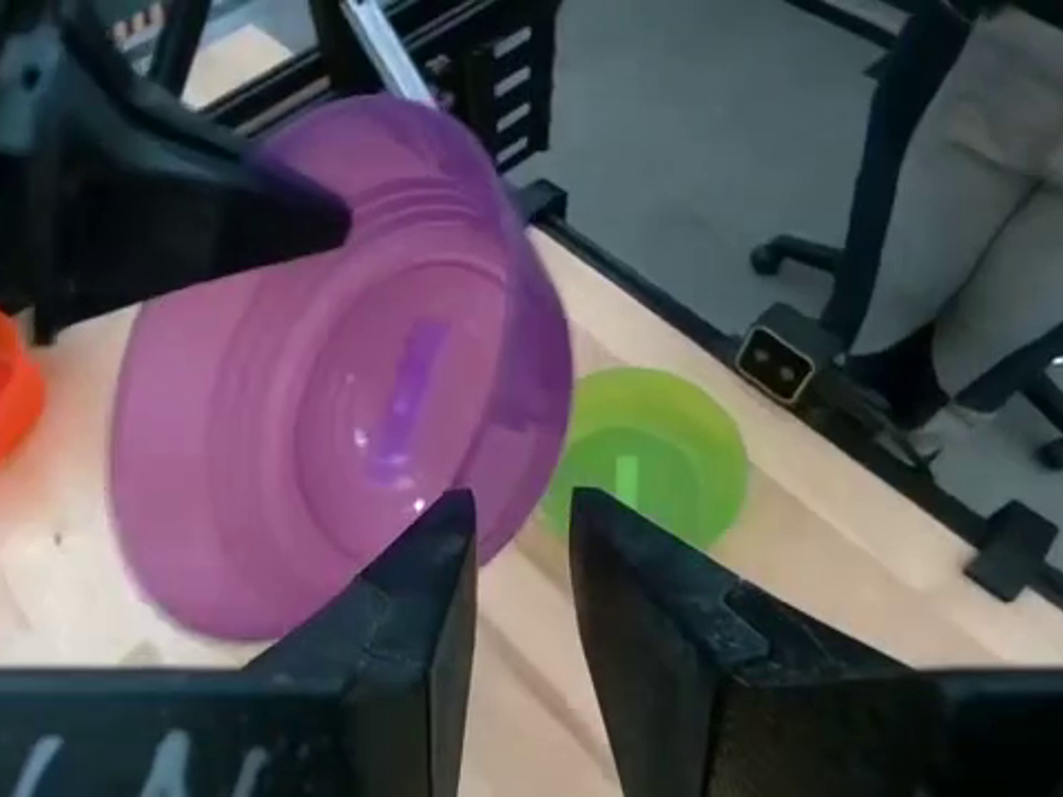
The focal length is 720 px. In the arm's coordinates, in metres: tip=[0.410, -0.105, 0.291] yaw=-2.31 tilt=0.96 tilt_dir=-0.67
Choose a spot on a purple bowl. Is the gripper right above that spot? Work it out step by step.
Purple bowl: at (333, 377)
Spot straight below the gripper: (547, 782)
Offset right in the picture ~ -0.053 m
Offset up in the picture ~ 0.071 m
Picture right, in the arm's axes = (cos(yaw), sin(yaw)) = (cos(-2.31), sin(-2.31)) = (-0.674, -0.739)
Picture up, in the arm's axes = (-sin(yaw), cos(yaw)) = (0.739, -0.674)
Move = offset right * picture right + offset up * picture up = -0.053 * (-0.674, -0.739) + 0.071 * (0.739, -0.674) = (0.088, -0.009) m
Goal = tip + move = (0.410, -0.105) + (0.088, -0.009) = (0.498, -0.114) m
Distance to move = sqrt(0.088**2 + (-0.009)**2) = 0.088 m
Lined up (within 0.02 m)? 0.088 >= 0.02, so no
